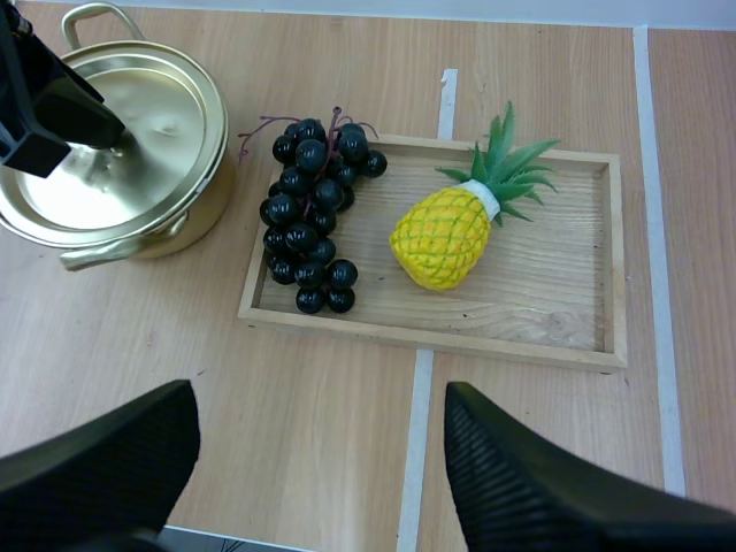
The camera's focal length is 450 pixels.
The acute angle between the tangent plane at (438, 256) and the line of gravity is 59 degrees.
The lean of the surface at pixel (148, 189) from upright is 86 degrees.
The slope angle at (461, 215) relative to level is 21 degrees.
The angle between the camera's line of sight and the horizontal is 71 degrees.
